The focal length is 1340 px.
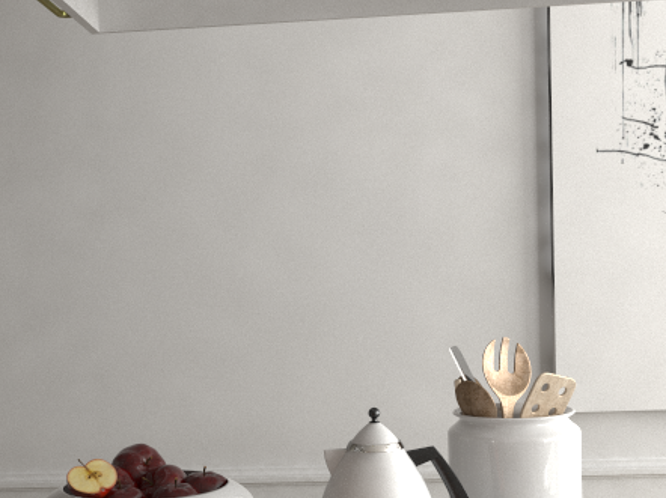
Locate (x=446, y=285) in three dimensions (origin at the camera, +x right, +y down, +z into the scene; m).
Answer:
(0.26, 0.09, 3.15)

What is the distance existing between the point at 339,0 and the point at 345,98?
1197mm

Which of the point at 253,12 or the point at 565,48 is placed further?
the point at 565,48

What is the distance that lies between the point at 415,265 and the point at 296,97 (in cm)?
48

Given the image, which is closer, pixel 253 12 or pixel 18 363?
pixel 253 12

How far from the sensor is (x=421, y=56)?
314cm

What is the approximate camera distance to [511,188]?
3.15m

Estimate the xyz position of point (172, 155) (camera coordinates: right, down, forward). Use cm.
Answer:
(-38, -22, 314)

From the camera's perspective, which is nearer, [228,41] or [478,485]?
[478,485]

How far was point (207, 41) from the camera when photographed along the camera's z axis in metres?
3.14

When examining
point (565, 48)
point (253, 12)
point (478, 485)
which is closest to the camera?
point (478, 485)

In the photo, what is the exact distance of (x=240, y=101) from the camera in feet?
10.3

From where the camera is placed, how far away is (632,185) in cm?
311

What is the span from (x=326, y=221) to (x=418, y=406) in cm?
48

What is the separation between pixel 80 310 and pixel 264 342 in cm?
44

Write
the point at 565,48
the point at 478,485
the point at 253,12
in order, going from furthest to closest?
the point at 565,48 > the point at 253,12 > the point at 478,485

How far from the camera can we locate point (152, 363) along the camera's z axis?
3.15 metres

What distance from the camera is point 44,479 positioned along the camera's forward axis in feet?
10.3

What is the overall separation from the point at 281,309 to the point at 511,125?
670 millimetres

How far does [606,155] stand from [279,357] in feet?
2.83

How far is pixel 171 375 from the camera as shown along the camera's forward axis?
3149 millimetres

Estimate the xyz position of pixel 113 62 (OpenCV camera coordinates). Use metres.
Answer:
(-0.51, -0.44, 3.14)

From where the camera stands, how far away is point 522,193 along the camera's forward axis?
3.15 meters
